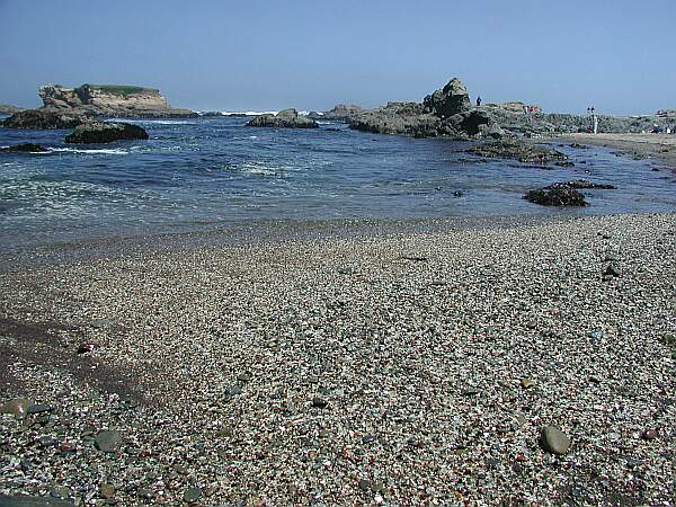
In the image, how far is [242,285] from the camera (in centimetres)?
882

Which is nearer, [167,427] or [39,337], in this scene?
[167,427]

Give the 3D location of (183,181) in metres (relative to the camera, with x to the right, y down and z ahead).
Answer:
(-6.55, -3.02, 22.47)

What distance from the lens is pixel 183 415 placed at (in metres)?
5.16

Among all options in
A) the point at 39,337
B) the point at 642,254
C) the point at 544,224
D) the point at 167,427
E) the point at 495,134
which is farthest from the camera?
the point at 495,134

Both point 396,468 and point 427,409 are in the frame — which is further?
point 427,409

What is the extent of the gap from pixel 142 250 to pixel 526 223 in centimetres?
1040

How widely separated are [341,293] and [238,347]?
230 cm

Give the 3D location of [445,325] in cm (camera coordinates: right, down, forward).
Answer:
(143, 95, 709)

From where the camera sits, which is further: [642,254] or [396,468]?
[642,254]

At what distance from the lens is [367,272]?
31.4ft

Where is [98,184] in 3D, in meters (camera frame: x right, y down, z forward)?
(-9.34, -2.70, 20.75)

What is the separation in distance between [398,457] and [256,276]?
5.36m

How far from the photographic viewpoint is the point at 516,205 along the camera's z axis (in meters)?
18.7

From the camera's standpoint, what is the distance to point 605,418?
5.11 meters

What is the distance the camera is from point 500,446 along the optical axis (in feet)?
15.4

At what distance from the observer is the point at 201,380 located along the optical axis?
18.9 feet

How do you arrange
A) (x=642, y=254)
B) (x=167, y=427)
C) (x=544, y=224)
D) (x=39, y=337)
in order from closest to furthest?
(x=167, y=427)
(x=39, y=337)
(x=642, y=254)
(x=544, y=224)

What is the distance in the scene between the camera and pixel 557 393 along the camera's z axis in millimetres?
5504

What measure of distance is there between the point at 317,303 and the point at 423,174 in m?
21.1

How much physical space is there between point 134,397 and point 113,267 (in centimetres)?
499

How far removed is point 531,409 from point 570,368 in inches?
42.6

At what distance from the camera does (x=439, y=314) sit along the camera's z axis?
7.42 meters
